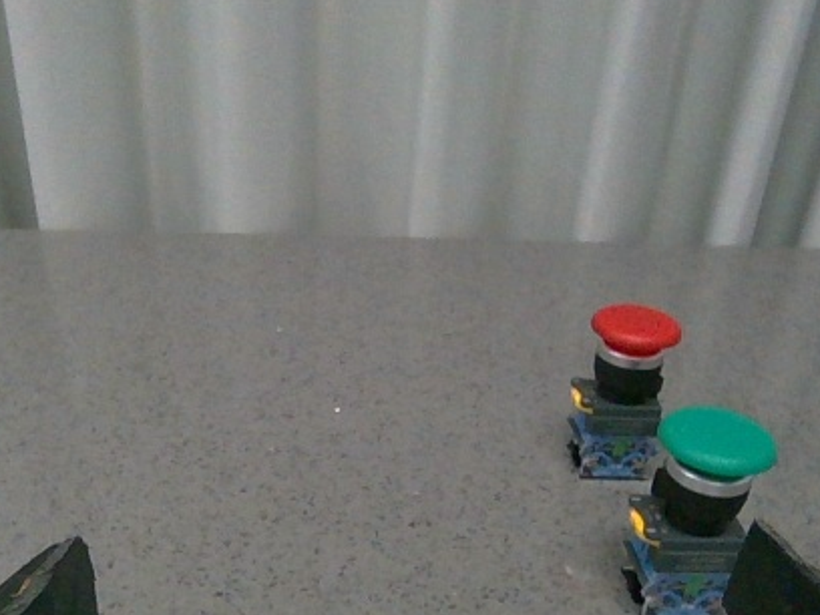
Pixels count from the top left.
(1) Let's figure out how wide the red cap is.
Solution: about 3.5 cm
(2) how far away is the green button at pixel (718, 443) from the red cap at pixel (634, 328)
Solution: about 9.1 cm
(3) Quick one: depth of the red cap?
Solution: about 34.5 cm
